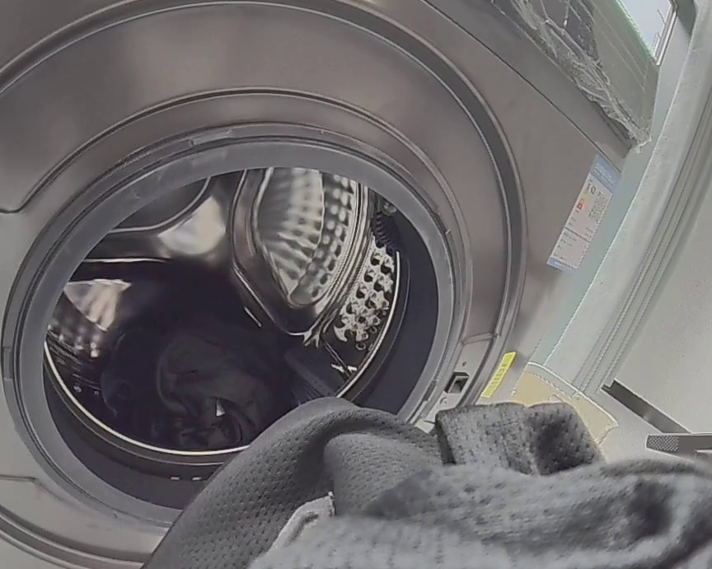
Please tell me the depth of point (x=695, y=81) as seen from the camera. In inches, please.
57.4 in

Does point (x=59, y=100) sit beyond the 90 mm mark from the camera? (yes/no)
yes

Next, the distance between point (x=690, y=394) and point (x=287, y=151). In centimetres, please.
251.5 cm

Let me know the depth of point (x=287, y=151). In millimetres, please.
214 mm

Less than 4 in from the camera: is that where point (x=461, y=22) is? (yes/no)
no

